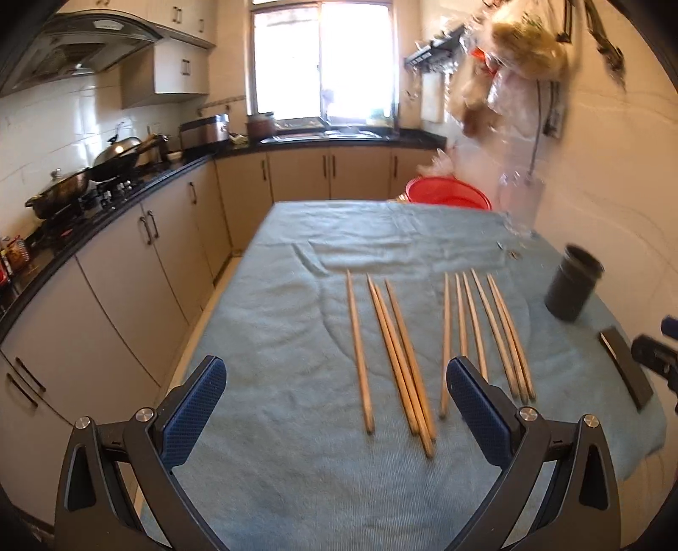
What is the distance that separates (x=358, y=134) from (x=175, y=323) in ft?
5.06

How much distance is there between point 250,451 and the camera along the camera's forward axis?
179 millimetres

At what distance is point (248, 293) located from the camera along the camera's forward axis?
34.9 centimetres

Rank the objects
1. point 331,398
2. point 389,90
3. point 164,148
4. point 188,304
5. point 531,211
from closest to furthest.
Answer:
1. point 331,398
2. point 531,211
3. point 188,304
4. point 164,148
5. point 389,90

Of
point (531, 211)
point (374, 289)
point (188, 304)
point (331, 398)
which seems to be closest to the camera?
point (331, 398)

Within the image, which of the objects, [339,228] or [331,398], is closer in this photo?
[331,398]

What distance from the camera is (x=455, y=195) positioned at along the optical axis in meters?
0.99

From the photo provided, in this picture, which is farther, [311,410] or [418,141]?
[418,141]

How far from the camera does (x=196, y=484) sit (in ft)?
0.47

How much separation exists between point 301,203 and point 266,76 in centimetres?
178.5

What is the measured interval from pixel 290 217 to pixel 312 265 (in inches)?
8.14

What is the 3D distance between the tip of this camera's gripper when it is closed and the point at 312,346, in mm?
155

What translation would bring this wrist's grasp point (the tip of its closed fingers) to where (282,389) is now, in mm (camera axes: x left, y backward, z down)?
(52, -102, 68)

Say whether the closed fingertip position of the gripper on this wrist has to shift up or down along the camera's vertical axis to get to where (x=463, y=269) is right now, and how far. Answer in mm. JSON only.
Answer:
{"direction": "up", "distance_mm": 56}

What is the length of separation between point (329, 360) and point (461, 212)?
0.55 m

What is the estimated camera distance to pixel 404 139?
4.736 feet

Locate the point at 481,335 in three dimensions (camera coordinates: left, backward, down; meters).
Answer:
(-0.180, -0.285, 0.065)

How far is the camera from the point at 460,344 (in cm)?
27.1

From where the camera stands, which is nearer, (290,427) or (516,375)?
(290,427)

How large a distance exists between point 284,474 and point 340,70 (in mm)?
2256

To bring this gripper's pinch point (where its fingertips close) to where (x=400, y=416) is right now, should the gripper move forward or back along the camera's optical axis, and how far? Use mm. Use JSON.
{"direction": "forward", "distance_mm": 79}

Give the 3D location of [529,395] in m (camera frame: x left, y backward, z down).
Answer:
(-0.209, -0.205, 0.122)

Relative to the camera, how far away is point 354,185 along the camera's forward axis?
1.51 meters

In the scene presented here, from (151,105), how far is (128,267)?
1.39 meters

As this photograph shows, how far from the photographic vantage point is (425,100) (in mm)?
1399

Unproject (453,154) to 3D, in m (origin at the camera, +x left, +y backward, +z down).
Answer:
(-0.660, -1.235, -0.726)

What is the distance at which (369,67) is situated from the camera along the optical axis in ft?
4.92
